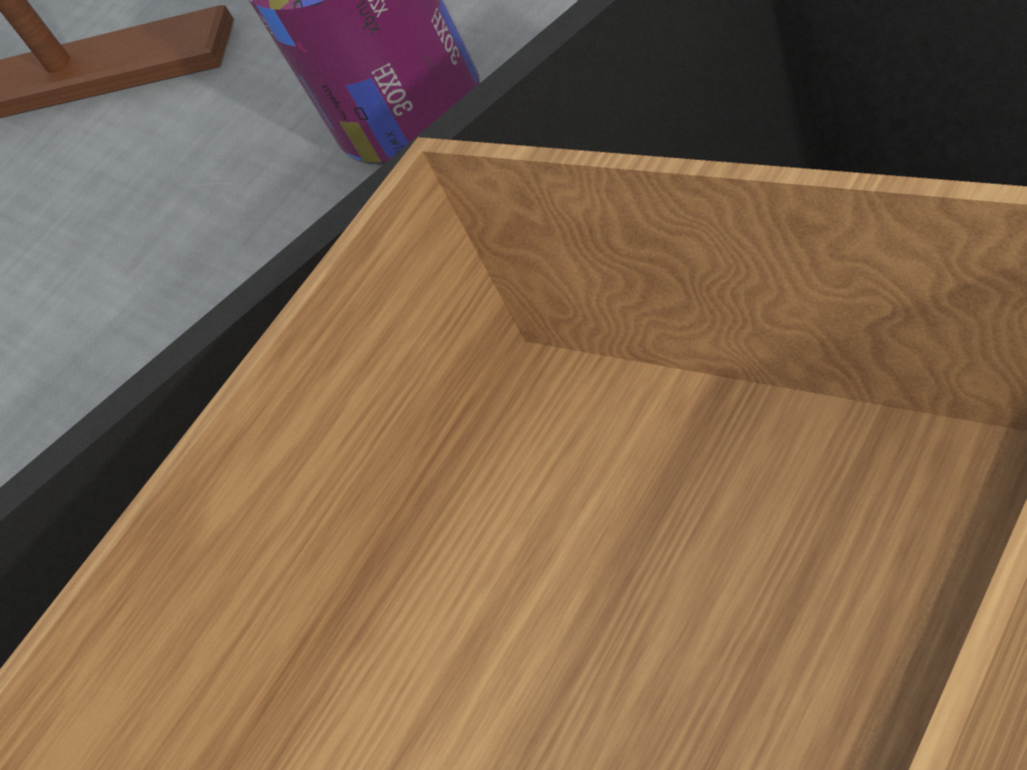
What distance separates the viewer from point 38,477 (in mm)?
349

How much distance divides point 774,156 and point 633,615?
0.611 feet

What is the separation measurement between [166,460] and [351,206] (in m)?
0.09

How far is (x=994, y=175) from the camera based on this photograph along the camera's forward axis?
39.2cm

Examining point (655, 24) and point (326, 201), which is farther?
point (326, 201)

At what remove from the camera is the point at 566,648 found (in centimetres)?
31.2

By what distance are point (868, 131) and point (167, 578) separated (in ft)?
0.79

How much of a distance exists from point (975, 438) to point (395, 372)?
0.420ft

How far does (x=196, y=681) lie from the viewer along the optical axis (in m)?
0.31

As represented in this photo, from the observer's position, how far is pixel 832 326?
1.022ft

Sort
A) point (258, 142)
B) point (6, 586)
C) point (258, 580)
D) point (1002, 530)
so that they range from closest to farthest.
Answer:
point (1002, 530) < point (258, 580) < point (6, 586) < point (258, 142)

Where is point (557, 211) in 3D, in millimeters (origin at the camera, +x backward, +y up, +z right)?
(-331, 38, 10)

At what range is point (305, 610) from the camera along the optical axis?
33.3cm

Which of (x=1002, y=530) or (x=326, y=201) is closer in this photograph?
(x=1002, y=530)

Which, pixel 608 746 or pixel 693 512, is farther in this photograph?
pixel 693 512

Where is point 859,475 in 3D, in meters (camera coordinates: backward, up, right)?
(-0.314, -0.019, 0.072)

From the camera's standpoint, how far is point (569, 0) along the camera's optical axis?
58.1 cm

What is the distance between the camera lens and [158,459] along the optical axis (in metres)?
0.36

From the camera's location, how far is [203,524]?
305 millimetres

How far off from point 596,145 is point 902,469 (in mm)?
134

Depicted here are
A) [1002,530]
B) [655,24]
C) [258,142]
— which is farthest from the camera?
[258,142]

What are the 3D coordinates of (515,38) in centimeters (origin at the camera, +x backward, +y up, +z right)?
(-57.9, 13.4, 0.1)

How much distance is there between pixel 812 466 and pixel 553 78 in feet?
0.41
